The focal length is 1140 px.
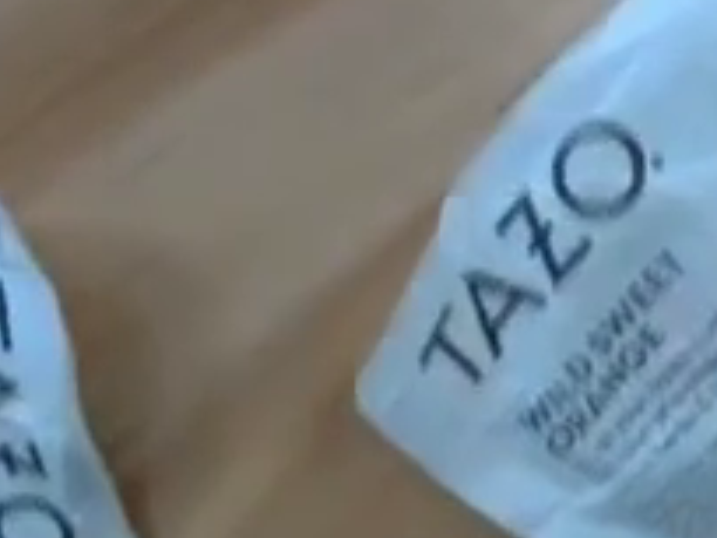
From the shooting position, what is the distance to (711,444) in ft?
0.425

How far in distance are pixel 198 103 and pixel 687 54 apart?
0.052 meters

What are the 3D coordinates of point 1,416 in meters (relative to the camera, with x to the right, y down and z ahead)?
(-0.039, 0.017, 0.129)

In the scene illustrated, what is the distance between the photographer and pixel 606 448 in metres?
0.130

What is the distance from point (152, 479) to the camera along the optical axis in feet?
0.444

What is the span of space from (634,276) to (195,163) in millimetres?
49

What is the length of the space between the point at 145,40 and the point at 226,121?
11 millimetres

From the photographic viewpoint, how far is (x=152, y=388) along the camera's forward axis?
0.133 meters

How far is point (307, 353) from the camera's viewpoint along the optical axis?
131 millimetres

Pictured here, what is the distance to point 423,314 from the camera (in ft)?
0.413

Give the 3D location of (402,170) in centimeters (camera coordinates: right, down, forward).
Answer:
(0.5, -1.0, 12.7)

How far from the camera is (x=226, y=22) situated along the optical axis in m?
0.124

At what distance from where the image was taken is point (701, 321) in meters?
0.126

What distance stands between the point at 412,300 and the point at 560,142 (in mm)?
23

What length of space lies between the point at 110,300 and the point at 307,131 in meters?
0.029

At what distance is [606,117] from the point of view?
0.122 m

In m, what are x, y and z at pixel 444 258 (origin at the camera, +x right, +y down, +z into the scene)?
(0.010, -0.001, 0.125)
